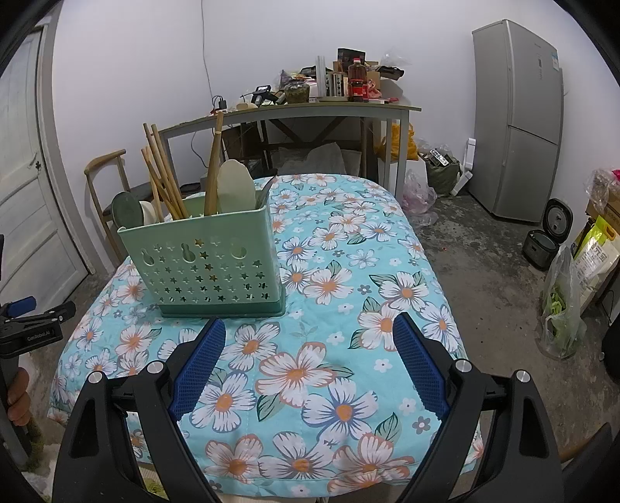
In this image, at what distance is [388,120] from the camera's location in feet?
3.776

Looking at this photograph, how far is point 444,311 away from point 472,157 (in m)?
2.006

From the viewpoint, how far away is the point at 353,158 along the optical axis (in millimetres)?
1368

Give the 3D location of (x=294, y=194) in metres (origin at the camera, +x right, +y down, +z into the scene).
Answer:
(-0.031, -0.148, 0.566)

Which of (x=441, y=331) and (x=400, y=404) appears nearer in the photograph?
(x=400, y=404)

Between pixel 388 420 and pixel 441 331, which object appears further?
pixel 441 331

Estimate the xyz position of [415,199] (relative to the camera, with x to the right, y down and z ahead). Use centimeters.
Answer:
(70.7, -36.6, 140.9)

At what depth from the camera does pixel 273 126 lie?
1.822 m

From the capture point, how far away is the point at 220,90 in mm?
1835

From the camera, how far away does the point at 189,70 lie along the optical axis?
149.5 centimetres

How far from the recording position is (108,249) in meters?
1.150

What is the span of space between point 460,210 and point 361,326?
1777mm

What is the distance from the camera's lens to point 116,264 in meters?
1.226

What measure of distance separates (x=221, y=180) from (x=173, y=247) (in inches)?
3.56

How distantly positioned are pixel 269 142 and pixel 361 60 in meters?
1.059

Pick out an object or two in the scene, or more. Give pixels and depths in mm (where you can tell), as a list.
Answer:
- mint-green perforated utensil holder [205, 259]: 238 mm
- grey fridge [519, 120]
- floral tablecloth [349, 310]: 281 mm
- rice cooker [546, 240]
- dark spoon [126, 211]: 233 mm
- cluttered desk [295, 112]: 770 mm

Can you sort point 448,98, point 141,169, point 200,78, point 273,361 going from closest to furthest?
point 273,361 → point 141,169 → point 448,98 → point 200,78

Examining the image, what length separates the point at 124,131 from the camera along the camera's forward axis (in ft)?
3.573
